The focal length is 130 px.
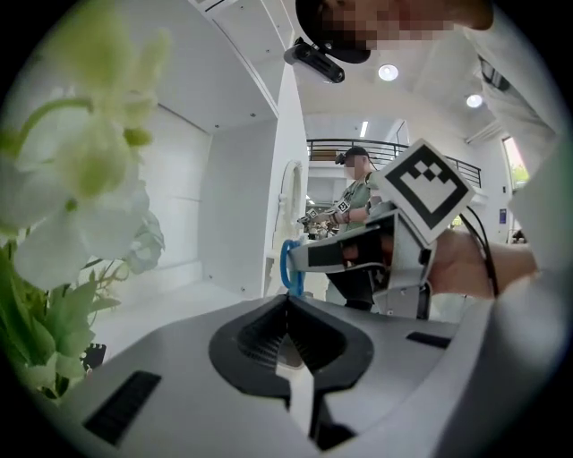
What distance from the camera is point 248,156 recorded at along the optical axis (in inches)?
12.94

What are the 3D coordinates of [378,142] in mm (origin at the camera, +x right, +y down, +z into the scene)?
(2919, -2760, 3363)

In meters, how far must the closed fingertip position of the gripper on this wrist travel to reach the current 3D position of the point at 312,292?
0.854

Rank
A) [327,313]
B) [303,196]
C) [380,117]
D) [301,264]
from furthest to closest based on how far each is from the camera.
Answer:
[380,117], [303,196], [301,264], [327,313]

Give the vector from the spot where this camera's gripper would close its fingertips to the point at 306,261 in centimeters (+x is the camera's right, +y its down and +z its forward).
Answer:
(1.3, -2.0, 2.7)

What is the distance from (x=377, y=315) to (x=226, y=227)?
0.375m

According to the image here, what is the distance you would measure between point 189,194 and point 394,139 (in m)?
6.797

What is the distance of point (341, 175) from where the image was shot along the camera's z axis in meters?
3.605

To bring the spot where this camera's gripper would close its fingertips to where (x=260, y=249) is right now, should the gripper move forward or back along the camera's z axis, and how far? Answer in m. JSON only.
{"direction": "forward", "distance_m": 0.215}

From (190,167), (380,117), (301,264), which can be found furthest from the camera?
(380,117)

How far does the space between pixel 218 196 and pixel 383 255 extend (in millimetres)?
408

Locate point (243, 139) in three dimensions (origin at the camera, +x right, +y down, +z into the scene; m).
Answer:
(-0.119, -0.253, 0.332)

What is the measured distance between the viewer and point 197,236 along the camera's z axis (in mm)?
397

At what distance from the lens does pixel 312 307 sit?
83 millimetres

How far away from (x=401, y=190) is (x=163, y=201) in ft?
1.474

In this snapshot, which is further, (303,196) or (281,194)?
(303,196)

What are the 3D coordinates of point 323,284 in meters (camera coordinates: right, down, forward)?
(0.243, 0.363, 0.826)

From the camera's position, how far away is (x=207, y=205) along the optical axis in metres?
0.382

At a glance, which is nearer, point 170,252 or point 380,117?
point 170,252

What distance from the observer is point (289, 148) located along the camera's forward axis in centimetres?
116.6

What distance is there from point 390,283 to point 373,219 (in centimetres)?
4.9

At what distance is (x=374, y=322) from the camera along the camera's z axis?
2.24 inches

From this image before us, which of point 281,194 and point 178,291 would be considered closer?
point 178,291

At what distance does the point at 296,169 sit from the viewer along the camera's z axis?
1.359 metres

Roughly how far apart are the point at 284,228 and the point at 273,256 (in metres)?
0.297

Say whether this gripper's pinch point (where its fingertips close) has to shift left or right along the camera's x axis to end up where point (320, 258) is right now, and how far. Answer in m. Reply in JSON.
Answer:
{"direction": "right", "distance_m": 0.024}

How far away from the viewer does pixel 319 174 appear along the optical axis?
3.781m
